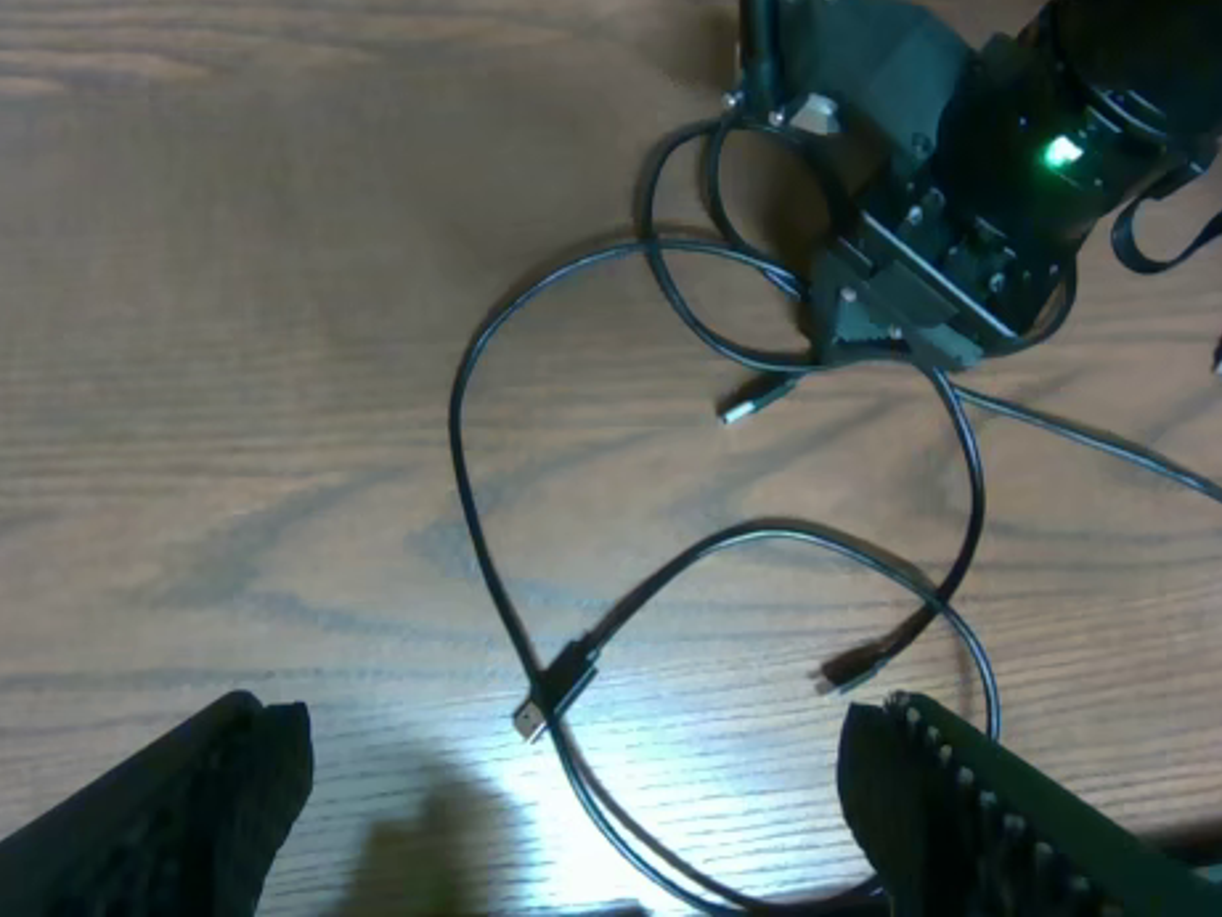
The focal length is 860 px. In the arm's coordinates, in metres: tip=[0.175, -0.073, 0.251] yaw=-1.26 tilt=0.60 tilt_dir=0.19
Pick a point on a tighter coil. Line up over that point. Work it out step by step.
Tighter coil: at (746, 255)
Spot straight below the gripper: (521, 612)
Gap right in the picture ≈ 0.095 m
Gap up in the picture ≈ 0.154 m
Picture right, in the arm's axes = (cos(yaw), sin(yaw)) = (cos(-1.26), sin(-1.26)) = (0.306, -0.952)
Picture up, in the arm's axes = (-sin(yaw), cos(yaw)) = (0.952, 0.306)
Move = gap right · picture right + gap up · picture up = 0.095 · (0.306, -0.952) + 0.154 · (0.952, 0.306) = (0.176, -0.043) m
New position = tip + move = (0.175, -0.073) + (0.176, -0.043) = (0.351, -0.116) m
Distance to move = √(0.176² + (-0.043)²) = 0.181 m
Already lined up (within 0.02 m)? 0.181 ≥ 0.02, so no
